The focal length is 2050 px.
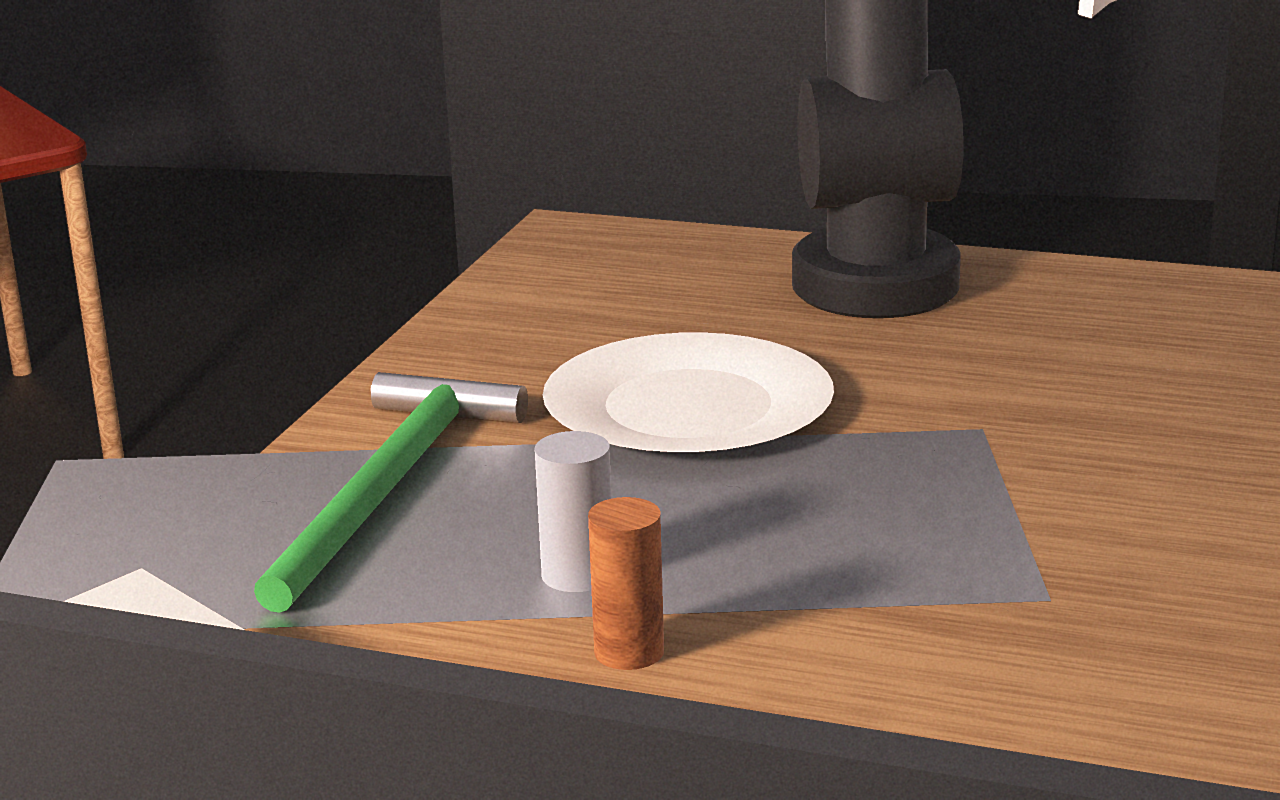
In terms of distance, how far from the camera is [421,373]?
1543mm

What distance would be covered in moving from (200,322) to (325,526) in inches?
84.39

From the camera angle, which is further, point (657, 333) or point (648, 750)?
point (657, 333)

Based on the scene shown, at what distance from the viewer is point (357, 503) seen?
1.30 meters

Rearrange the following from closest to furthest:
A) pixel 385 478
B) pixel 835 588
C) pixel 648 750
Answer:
pixel 648 750 → pixel 835 588 → pixel 385 478

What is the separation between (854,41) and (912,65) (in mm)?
49

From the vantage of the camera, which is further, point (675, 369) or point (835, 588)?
point (675, 369)

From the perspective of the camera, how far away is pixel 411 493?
1362mm

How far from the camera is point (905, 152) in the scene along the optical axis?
1574mm

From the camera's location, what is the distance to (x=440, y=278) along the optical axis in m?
3.49

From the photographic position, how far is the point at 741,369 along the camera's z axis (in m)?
1.52

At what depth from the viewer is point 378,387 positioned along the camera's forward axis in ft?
4.82

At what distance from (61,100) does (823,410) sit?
3005 millimetres

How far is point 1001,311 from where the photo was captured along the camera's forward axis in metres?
1.62

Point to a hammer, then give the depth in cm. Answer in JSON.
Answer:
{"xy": [385, 469], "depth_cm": 134.5}

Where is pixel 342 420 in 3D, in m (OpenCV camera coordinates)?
(-0.213, 0.015, 1.471)

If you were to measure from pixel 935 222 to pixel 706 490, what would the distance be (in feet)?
7.87

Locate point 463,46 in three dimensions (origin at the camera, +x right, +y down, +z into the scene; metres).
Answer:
(-0.254, -0.509, 2.957)
